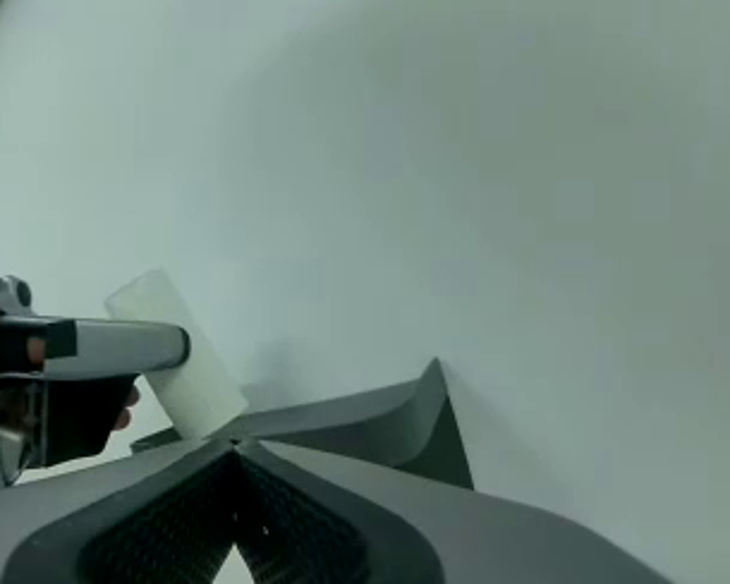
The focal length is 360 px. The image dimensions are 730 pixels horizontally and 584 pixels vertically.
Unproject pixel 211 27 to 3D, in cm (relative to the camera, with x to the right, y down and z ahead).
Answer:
(-11.7, -22.8, 24.2)

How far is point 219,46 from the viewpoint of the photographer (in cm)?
24.2

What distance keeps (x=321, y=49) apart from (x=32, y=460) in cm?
33.3

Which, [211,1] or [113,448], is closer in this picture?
[211,1]

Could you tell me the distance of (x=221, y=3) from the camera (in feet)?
0.782

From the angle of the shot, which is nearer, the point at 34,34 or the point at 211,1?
the point at 211,1

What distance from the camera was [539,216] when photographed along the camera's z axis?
18.7 cm

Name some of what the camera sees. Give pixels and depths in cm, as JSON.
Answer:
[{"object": "tube", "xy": [204, 393], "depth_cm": 18.4}, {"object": "holder", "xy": [400, 420], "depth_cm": 13.6}]

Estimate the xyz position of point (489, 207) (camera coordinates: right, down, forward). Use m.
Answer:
(0.067, -0.044, 0.195)

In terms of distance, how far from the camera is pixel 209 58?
24.5 centimetres

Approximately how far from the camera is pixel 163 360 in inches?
6.64

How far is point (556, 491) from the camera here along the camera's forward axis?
18.8 centimetres

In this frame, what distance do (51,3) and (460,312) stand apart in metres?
0.795

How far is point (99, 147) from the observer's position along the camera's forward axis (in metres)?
0.299

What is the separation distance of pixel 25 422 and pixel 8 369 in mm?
44

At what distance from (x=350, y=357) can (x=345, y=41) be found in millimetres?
204

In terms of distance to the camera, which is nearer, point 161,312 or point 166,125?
point 161,312

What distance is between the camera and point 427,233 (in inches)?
8.10
